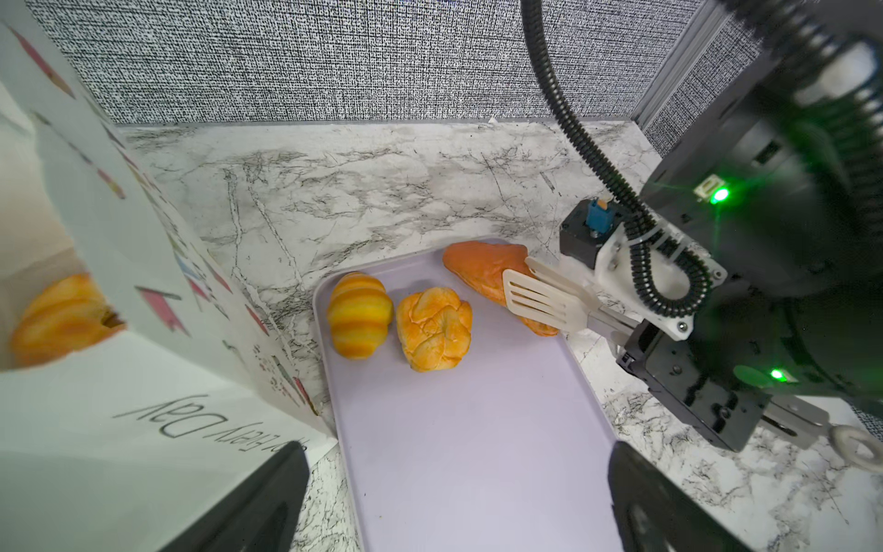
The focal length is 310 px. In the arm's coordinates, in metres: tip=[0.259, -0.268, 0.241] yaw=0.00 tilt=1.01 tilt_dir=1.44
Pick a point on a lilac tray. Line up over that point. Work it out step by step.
Lilac tray: pixel (476, 447)
Spot straight below the gripper: (403, 473)
Gap right in the picture ≈ 0.072 m
Gap up in the picture ≈ 0.021 m
Picture right, in the arm's axes = (cos(yaw), sin(yaw)) = (cos(0.00), sin(0.00)) = (1.000, 0.000)
Picture up, in the arm's axes = (-sin(yaw), cos(yaw)) = (0.000, 1.000)
Move = gap right × picture right + gap up × picture up = 0.072 × (1.000, 0.000) + 0.021 × (0.000, 1.000) = (0.072, 0.021) m
New position = tip + move = (0.259, -0.268) + (0.072, 0.021) = (0.331, -0.247) m
Length of the move = √(0.072² + 0.021²) = 0.075 m
Lined up before the move (within 0.02 m)? 0.075 ≥ 0.02, so no
